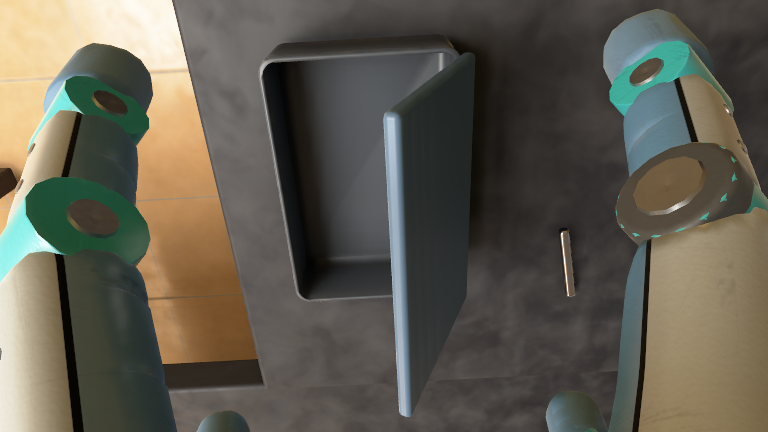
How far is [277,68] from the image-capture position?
0.334 metres

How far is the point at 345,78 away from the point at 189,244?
1059mm

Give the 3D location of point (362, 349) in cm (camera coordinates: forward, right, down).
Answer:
(46.8, -2.0, 12.5)

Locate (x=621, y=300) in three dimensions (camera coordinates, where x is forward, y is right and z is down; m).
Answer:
(0.446, 0.212, 0.075)

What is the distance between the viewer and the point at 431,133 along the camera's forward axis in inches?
9.12

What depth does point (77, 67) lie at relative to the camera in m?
0.085

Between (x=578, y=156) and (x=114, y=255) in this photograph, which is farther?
(x=578, y=156)

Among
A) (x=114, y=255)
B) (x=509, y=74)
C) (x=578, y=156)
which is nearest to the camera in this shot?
(x=114, y=255)

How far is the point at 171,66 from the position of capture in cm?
105.9

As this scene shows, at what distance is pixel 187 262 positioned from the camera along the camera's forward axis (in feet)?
4.273

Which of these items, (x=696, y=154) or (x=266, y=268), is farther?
(x=266, y=268)

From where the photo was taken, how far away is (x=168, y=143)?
1142 millimetres

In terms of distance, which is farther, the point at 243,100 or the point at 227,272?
the point at 227,272

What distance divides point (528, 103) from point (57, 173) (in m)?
0.334

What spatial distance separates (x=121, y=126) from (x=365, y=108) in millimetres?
281

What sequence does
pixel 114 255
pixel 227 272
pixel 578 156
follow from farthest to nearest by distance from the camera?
pixel 227 272 > pixel 578 156 > pixel 114 255

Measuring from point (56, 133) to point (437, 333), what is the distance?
259mm

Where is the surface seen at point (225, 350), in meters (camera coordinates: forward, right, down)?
(1.455, -0.462, 0.392)

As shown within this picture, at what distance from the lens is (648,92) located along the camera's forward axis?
0.077m

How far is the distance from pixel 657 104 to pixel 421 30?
27.8cm

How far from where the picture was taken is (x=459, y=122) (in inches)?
10.76

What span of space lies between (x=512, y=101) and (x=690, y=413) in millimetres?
333

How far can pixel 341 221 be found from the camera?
15.63 inches
